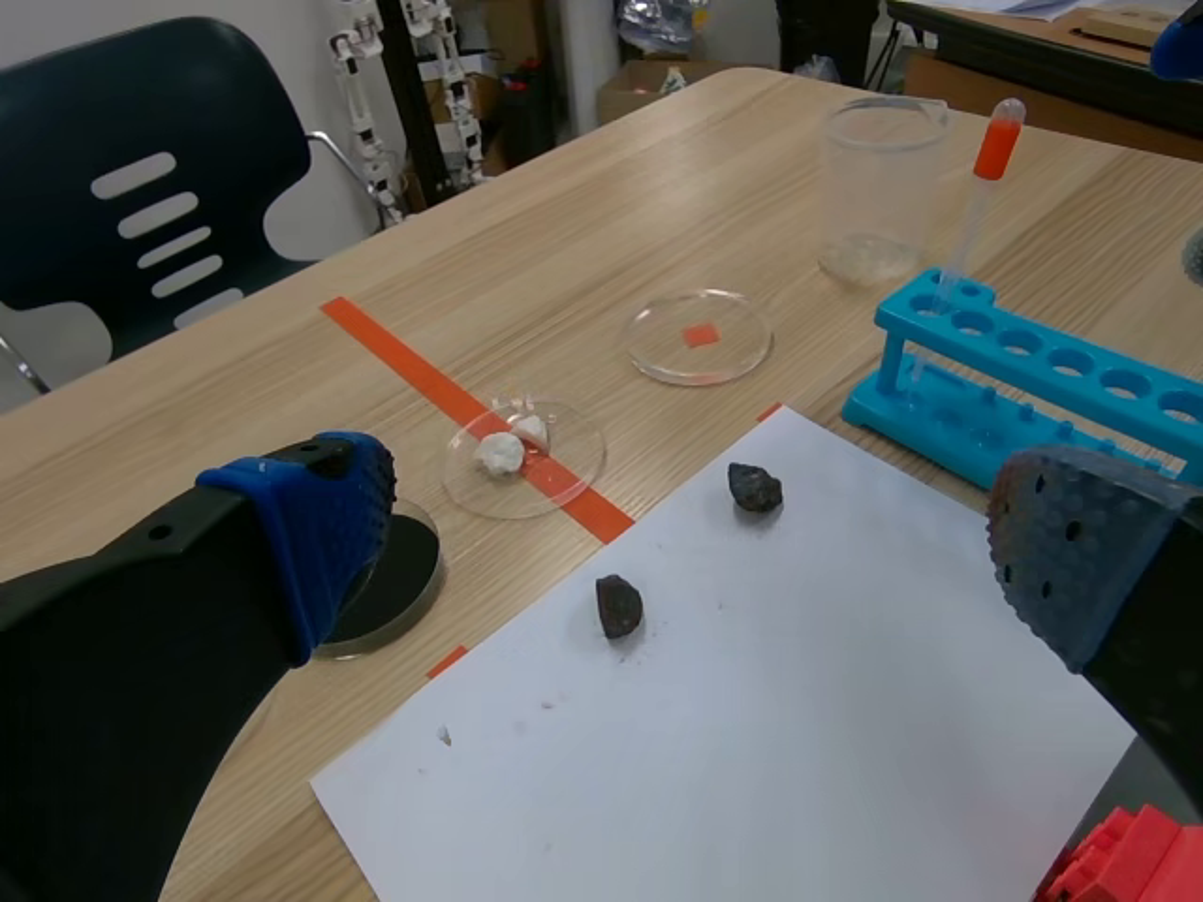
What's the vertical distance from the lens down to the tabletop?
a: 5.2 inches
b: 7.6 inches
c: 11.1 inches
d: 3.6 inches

c

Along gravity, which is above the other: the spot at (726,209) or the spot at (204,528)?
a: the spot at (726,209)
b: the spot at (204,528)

b

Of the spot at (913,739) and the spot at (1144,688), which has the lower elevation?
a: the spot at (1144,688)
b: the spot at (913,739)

b

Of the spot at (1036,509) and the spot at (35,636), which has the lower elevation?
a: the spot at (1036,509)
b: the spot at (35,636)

a

